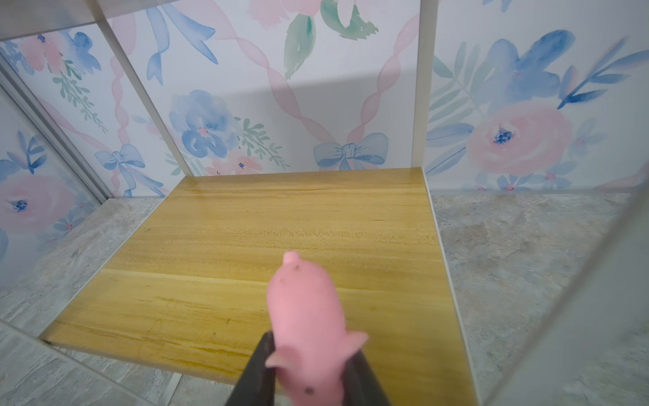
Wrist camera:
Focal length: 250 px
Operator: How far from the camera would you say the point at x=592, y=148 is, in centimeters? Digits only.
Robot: 42.4
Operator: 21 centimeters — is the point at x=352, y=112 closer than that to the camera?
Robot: nope
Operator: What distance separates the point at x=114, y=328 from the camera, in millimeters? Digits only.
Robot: 167
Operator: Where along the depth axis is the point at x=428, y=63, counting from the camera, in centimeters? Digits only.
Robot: 20.4
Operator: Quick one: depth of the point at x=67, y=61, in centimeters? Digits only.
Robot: 45.4
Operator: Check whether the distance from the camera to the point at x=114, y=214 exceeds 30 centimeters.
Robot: yep
